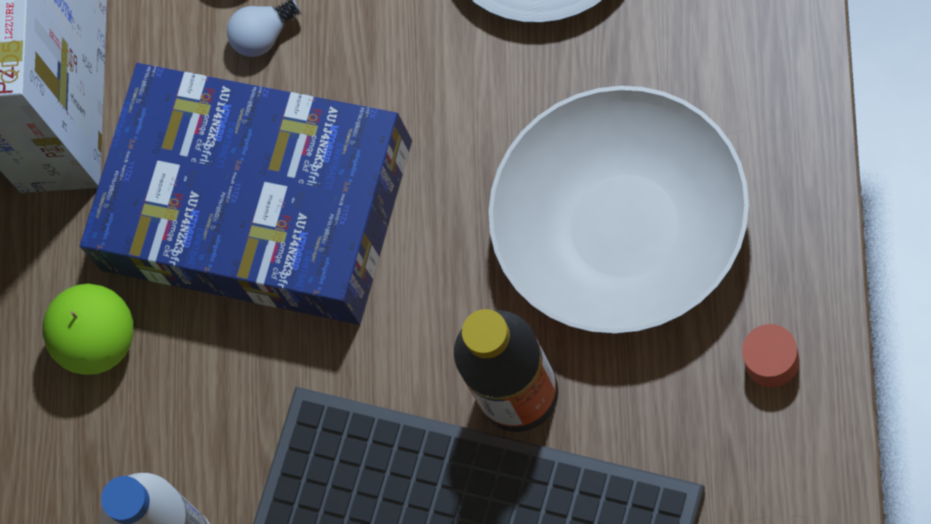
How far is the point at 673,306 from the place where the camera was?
2109mm

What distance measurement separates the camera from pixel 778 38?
7.171 feet

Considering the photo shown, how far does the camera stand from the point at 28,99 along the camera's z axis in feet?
6.81

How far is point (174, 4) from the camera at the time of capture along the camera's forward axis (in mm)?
2276

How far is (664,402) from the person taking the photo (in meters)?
2.12

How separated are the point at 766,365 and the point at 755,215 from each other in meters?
0.12

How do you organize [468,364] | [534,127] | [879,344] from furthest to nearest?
[879,344], [534,127], [468,364]

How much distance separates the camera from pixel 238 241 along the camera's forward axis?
7.035ft

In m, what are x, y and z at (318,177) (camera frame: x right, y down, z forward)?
(-0.104, -0.060, 2.149)

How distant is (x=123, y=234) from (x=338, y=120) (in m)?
0.17

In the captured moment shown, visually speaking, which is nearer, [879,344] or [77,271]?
[77,271]

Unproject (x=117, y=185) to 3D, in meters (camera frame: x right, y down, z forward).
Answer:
(-0.250, -0.055, 2.174)

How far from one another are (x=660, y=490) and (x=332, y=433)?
23.7 cm

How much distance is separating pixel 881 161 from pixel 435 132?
0.70 meters

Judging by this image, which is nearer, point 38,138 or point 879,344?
point 38,138

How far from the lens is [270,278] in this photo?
213.1 centimetres

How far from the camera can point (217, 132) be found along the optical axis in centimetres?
217.3
